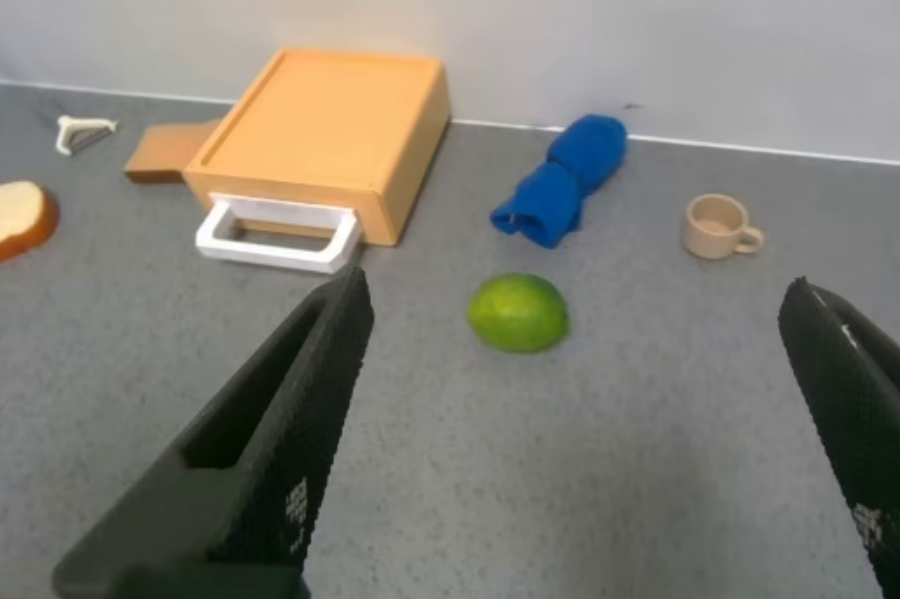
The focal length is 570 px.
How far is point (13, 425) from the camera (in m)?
0.469
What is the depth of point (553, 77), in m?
0.610
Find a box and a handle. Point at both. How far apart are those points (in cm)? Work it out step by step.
Box: at (324, 140), depth: about 55.0 cm
Handle: at (235, 208), depth: about 54.7 cm
Difference in the image plane: about 10.9 cm
Depth difference = 55.0 - 54.7 = 0.3 cm
Straight-line distance = sqrt(difference in the image plane^2 + depth difference^2) = sqrt(10.9^2 + 0.3^2) = 10.9 cm
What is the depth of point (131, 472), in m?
0.443
